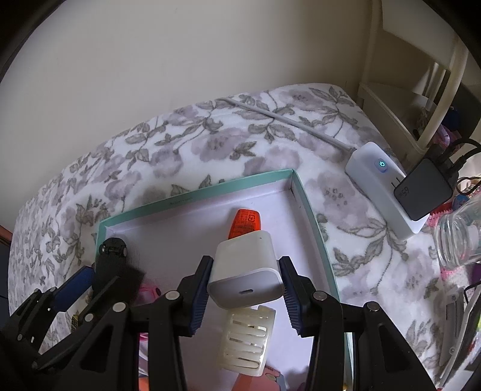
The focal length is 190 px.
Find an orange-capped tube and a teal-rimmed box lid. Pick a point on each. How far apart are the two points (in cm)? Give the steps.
Orange-capped tube: pixel (245, 223), depth: about 15.8 cm
Teal-rimmed box lid: pixel (198, 197), depth: about 17.8 cm
Offset in the image plane: about 5.2 cm
Depth offset = 17.8 - 15.8 = 2.0 cm
Total distance = sqrt(offset in the image plane^2 + depth offset^2) = sqrt(5.2^2 + 2.0^2) = 5.6 cm
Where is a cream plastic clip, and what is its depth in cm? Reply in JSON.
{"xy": [245, 343], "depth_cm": 9.5}
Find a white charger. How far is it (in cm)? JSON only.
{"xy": [245, 270], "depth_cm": 9.3}
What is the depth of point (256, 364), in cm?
8.8
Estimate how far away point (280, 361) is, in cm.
12.1
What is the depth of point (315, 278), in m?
0.147
